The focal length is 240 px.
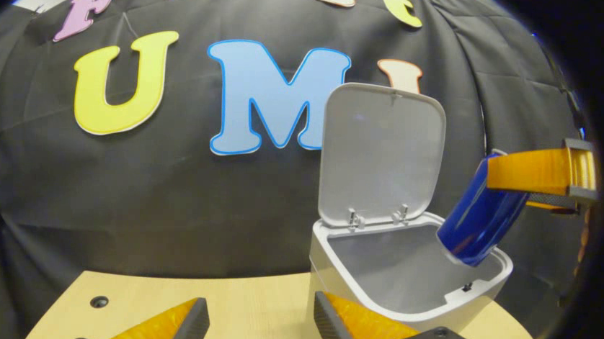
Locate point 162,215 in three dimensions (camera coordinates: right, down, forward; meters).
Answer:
(-0.352, 0.128, 0.497)

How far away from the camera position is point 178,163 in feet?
1.63

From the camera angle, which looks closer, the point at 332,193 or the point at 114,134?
the point at 332,193

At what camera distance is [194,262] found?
541 millimetres

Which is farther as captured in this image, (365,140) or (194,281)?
(194,281)

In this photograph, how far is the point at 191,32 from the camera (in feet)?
1.50

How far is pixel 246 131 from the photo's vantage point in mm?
531

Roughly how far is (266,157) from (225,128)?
0.13m

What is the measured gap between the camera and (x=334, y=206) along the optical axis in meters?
0.31

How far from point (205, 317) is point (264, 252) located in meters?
0.53

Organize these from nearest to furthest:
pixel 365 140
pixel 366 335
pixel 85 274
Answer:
pixel 366 335, pixel 365 140, pixel 85 274

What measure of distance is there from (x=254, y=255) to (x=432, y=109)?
1.923 ft

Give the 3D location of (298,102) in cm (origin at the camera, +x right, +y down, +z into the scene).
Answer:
(-0.2, -19.2, 56.1)

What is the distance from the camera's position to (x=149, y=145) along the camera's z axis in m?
0.47

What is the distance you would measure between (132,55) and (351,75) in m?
0.60

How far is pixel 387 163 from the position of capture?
0.31 m

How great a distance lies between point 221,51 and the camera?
48.5 centimetres

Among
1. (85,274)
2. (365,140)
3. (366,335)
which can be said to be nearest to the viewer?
(366,335)

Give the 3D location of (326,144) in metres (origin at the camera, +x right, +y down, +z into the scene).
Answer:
(0.032, -0.036, 0.286)

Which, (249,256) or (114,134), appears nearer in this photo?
(114,134)

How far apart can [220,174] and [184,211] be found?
0.473 ft

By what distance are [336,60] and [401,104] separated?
1.242 ft

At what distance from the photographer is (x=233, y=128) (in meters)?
0.52
